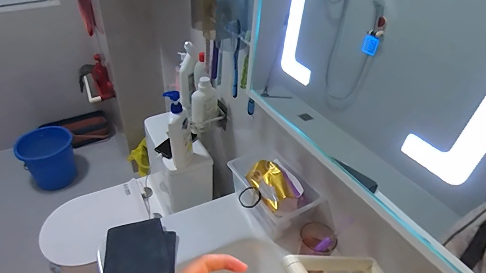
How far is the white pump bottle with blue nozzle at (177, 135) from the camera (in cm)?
103.3
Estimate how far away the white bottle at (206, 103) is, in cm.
104.1
